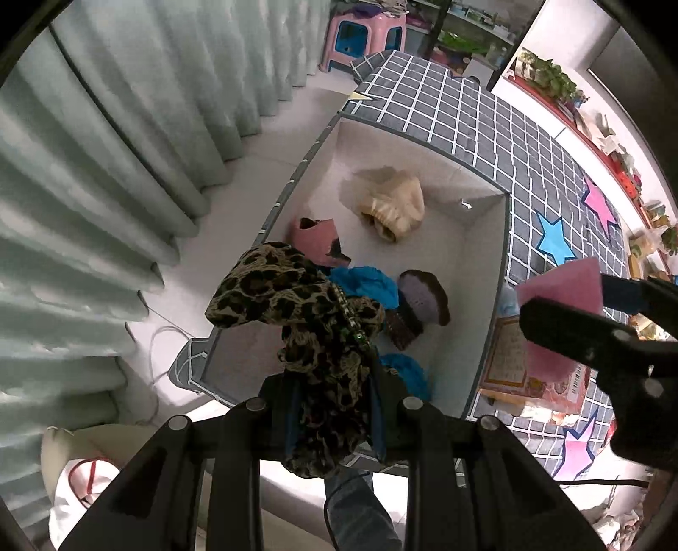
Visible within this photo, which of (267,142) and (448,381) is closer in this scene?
(448,381)

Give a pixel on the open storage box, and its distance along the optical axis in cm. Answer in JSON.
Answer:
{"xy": [487, 271], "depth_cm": 22.8}

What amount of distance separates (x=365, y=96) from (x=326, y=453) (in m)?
0.481

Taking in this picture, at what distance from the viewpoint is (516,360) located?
178mm

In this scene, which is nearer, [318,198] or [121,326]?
[318,198]

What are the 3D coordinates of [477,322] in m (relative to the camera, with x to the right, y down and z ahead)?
(0.135, 0.031, 0.214)

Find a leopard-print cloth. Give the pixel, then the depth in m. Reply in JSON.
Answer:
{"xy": [296, 296], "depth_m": 0.086}

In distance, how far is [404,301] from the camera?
0.791 feet

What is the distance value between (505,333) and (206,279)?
2.851ft

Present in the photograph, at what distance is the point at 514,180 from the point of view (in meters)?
0.346

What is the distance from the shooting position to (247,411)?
0.239ft

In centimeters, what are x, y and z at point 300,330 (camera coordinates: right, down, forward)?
(-1.1, 1.4, 8.9)

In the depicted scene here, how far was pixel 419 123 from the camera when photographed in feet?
1.149

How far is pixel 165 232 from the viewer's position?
2.489 ft

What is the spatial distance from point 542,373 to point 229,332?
0.201 metres

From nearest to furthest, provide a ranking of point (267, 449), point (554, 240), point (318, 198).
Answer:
1. point (267, 449)
2. point (318, 198)
3. point (554, 240)

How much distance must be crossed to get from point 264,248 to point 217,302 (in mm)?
37

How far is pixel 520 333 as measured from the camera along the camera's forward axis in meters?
0.187

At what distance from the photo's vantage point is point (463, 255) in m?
0.298
